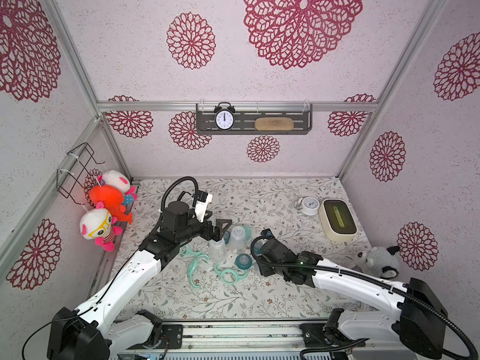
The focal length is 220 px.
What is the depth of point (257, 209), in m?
1.10
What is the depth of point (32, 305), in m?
0.66
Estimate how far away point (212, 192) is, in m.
1.18
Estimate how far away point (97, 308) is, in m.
0.42
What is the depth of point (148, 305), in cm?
82.8
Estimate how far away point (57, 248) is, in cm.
75.6
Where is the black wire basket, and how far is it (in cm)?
(79, 162), 80.6 cm
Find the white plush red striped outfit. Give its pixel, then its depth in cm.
(97, 223), 81.9 cm
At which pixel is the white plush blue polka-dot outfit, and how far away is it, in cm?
(117, 179), 95.2 cm
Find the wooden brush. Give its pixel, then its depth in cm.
(261, 124), 92.6 cm
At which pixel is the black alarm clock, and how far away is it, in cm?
(224, 117), 91.2 cm
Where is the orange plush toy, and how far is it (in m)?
(108, 195), 0.891 m
